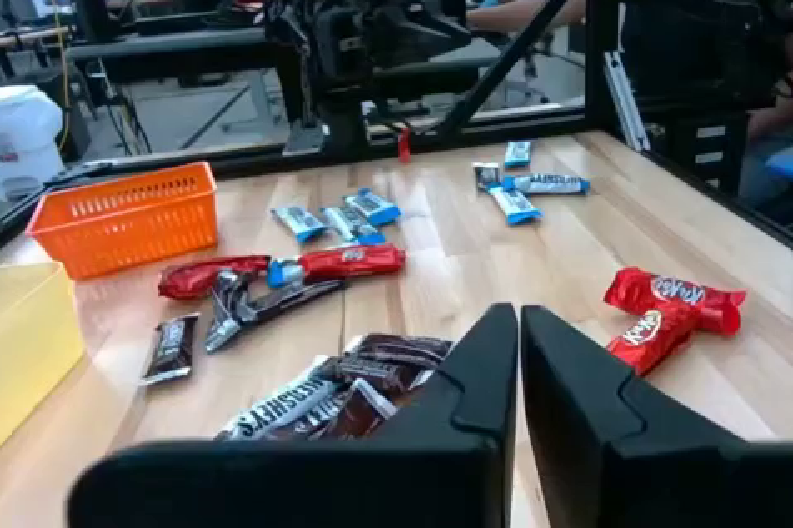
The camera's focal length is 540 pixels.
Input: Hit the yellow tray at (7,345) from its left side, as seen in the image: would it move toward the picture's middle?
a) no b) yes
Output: b
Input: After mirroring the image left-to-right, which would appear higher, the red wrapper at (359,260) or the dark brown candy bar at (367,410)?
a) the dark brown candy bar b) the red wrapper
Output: b
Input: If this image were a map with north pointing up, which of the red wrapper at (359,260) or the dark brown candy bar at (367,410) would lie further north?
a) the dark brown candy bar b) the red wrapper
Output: b
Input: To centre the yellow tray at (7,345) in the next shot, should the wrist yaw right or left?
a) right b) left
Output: b
